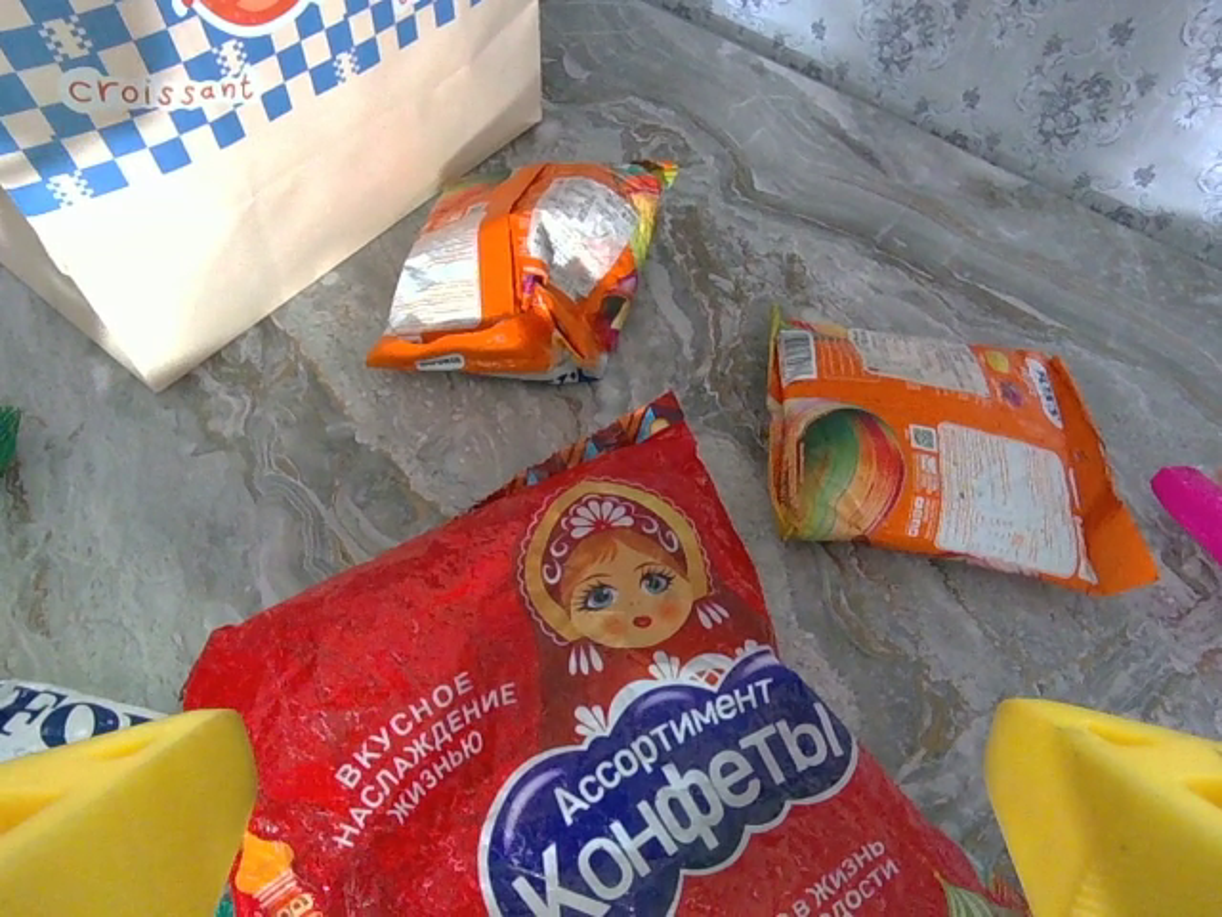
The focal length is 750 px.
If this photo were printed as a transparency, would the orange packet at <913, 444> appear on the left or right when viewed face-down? left
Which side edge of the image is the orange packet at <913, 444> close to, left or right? right
